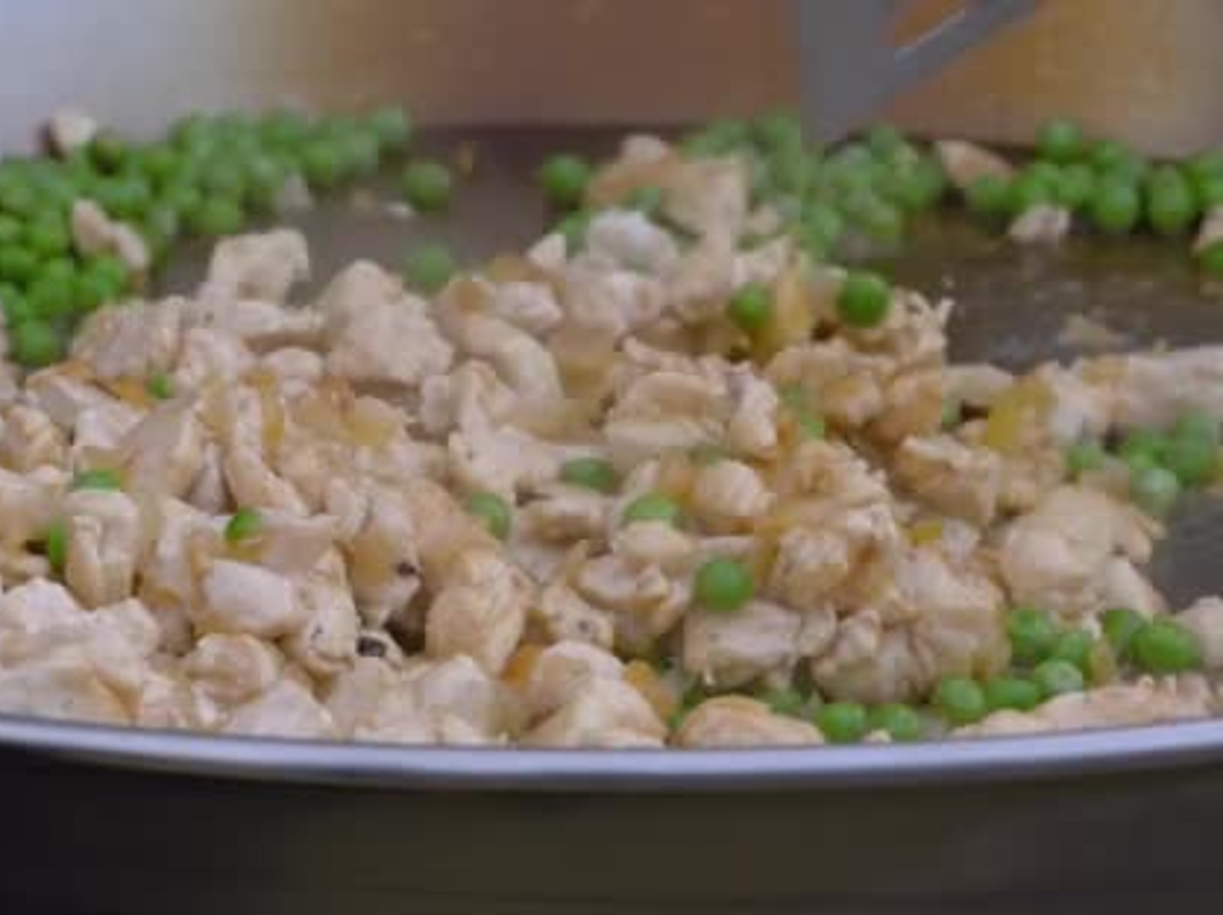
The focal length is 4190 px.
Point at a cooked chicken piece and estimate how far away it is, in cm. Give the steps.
Location: (1069, 546)
Edge pixels: (1007, 582), (1136, 511)
Size in the image = sqrt((1136 - 1007)**2 + (582 - 511)**2) = 147 px
Real size ~ 2.2 cm
Depth = focal length * real size / size in the image = 4190 * 2.2 / 147 = 62.7 cm
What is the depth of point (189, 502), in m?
0.627
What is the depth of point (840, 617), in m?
0.606
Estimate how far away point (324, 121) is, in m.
0.781
